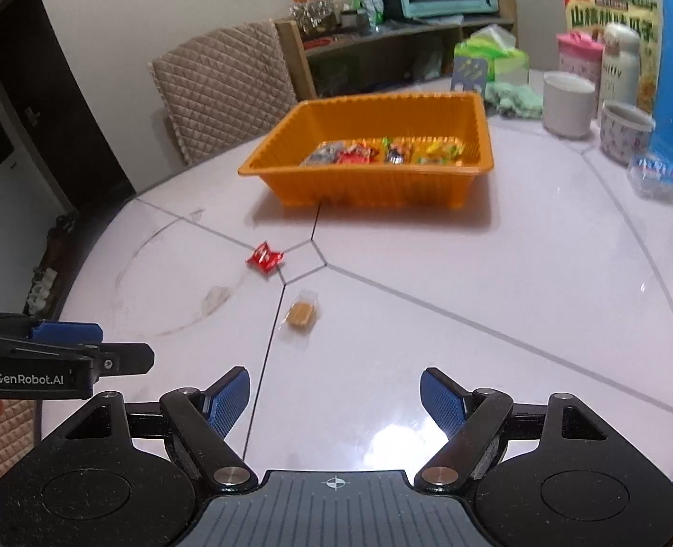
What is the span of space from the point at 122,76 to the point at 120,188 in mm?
1761

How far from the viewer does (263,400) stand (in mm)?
265

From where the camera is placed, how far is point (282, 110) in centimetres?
113.0

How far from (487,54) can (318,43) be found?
2.011ft

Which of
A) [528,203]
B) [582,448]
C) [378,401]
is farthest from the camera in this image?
[528,203]

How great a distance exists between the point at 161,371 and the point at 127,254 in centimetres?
24.4

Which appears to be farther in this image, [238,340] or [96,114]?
[96,114]

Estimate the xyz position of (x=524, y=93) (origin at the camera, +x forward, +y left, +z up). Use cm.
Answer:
(50.8, -33.1, 32.2)

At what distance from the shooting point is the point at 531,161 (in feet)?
1.330

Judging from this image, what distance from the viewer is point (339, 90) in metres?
1.331

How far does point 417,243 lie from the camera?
1.130 ft

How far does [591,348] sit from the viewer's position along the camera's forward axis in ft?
0.743

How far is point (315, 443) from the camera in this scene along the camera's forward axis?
23.2 centimetres

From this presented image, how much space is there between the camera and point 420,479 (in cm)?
5.6

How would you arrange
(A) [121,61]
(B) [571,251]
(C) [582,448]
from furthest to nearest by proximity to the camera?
(A) [121,61]
(B) [571,251]
(C) [582,448]

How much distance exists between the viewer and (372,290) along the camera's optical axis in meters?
0.318

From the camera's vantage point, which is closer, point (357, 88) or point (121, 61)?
point (121, 61)

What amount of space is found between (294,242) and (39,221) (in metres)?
2.912

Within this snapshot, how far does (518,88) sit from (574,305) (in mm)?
465

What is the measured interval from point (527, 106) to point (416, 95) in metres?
0.200

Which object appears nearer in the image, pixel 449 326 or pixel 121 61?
pixel 449 326

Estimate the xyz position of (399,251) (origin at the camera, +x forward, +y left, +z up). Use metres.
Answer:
(0.342, -0.061, 0.021)

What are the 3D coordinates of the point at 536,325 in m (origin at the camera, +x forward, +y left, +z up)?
(0.255, -0.162, -0.041)
